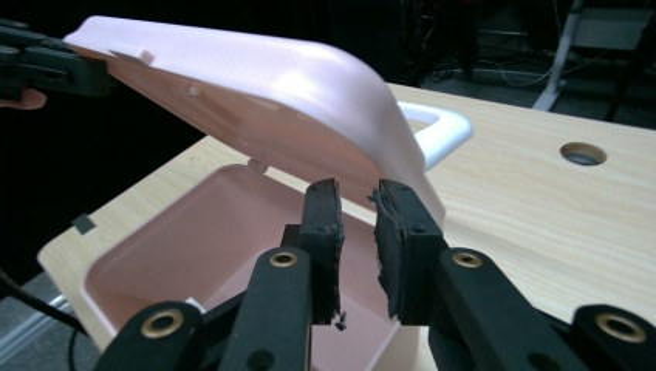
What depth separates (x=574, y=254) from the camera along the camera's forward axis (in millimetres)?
331

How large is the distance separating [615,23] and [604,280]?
4.863ft

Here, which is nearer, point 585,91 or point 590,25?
point 590,25

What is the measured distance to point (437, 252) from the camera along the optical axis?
7.5 cm

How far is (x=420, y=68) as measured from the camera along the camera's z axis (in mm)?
1874

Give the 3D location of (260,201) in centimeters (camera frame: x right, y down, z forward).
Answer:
(-6.5, 1.6, 33.3)

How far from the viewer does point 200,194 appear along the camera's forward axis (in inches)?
12.08

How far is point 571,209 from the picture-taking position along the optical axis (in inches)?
14.55

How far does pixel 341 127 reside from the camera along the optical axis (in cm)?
9.7

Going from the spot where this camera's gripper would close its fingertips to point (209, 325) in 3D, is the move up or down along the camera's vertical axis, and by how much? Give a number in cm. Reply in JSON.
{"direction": "down", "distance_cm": 1.8}

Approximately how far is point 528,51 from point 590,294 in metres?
2.092

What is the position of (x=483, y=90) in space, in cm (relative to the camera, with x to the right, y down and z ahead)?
(82.4, -50.3, 175.5)

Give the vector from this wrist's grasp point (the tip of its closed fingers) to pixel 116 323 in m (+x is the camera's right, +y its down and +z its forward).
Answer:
(-0.155, 0.088, 0.120)

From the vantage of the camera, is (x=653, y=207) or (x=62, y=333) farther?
(x=62, y=333)

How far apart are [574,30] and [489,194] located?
1420 mm

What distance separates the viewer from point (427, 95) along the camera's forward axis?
59.9 centimetres

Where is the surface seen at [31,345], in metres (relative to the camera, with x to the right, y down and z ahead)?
(-0.975, 0.528, 1.105)

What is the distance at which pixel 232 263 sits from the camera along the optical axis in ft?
1.216

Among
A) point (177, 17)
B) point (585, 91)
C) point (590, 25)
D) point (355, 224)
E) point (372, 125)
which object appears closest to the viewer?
point (372, 125)

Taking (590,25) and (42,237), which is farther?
(590,25)

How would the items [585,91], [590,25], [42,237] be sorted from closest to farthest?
[42,237] → [590,25] → [585,91]

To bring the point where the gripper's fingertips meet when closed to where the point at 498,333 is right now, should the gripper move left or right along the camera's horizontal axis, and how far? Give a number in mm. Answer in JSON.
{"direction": "right", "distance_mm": 17}

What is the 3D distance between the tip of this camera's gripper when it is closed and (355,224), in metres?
0.136

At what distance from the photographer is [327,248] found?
76 millimetres

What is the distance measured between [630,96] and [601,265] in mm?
1695

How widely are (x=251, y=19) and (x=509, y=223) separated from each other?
4.819 feet

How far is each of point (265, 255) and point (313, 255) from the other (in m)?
0.011
